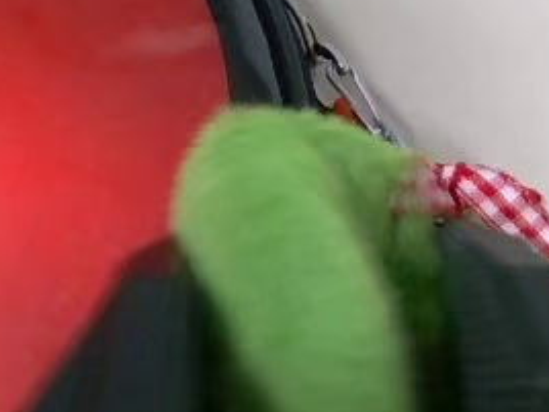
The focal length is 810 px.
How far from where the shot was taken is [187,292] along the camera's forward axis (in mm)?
77

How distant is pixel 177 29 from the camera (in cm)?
12.1

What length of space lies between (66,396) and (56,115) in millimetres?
58

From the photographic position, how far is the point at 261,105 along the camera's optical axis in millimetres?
114

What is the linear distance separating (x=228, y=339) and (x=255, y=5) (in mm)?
61

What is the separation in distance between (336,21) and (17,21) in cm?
5.9

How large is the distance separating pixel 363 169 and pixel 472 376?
2.5 cm

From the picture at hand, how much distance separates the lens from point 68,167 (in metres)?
0.113

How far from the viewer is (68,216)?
11.0 centimetres

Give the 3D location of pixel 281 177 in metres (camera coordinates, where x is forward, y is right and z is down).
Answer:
(0.080, 0.001, -0.003)

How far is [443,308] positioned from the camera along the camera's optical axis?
0.085m

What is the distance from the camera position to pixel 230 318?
75mm

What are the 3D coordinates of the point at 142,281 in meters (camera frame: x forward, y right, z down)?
(0.079, -0.013, 0.007)

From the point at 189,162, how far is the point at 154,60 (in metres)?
0.037

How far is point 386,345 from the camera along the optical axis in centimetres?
7.2

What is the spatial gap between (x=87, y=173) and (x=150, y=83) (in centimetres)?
1.7

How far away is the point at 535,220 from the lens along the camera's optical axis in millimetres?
119

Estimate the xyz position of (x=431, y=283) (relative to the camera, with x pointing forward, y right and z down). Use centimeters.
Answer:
(8.8, 1.7, 0.8)
